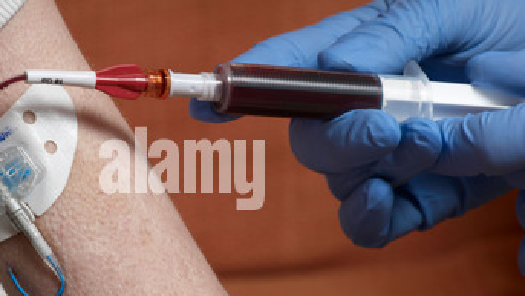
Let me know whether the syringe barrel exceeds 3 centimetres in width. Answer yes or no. no
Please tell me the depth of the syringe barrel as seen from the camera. It's about 37.2 centimetres away.
